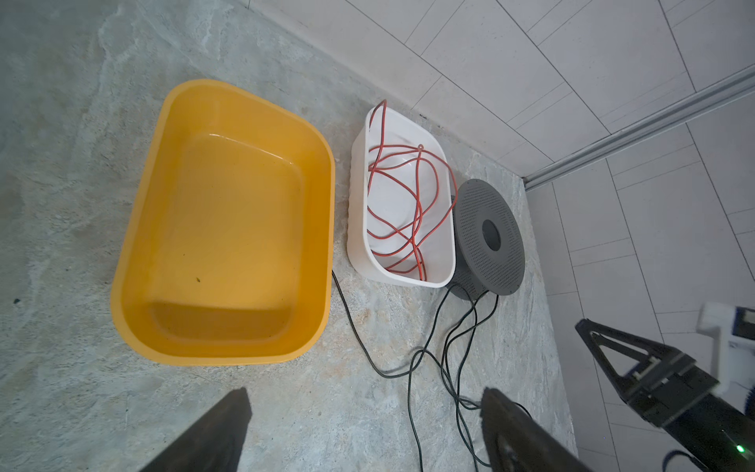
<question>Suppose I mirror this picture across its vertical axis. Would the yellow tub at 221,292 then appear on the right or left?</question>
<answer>right</answer>
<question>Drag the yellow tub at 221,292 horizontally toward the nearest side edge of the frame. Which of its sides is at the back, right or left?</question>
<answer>right</answer>
